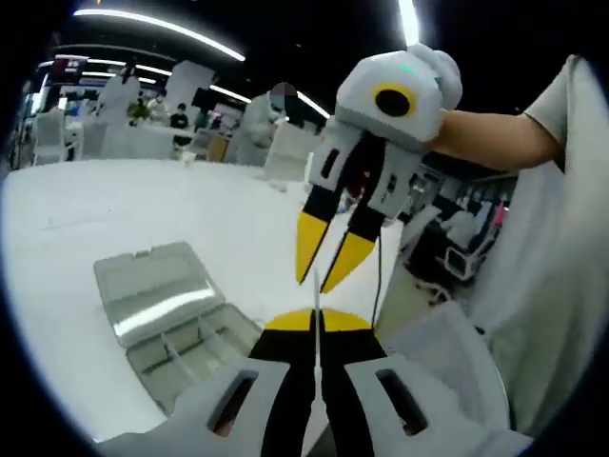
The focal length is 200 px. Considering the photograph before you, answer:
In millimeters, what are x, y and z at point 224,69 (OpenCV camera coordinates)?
(-2095, -3597, 3438)

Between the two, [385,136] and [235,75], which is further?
[235,75]

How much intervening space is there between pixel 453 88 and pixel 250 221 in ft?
1.94

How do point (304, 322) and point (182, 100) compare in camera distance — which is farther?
point (182, 100)

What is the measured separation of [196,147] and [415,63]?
303.9 centimetres

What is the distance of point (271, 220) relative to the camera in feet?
2.21

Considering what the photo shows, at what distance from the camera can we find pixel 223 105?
12.396 feet

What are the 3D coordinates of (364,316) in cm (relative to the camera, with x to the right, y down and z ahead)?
(10.8, 19.5, 37.7)

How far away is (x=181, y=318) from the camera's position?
18.6cm

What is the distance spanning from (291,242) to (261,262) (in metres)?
0.16

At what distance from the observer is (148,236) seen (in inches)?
12.87

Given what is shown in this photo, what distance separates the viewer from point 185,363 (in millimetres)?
160

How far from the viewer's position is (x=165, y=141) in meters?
0.86

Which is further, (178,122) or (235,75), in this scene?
(235,75)

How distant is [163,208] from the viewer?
454 mm

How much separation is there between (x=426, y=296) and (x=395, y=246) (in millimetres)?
1879

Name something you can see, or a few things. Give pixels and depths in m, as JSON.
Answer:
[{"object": "wide white table", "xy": [144, 219], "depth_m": 0.367}]

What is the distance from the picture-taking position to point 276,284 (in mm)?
382
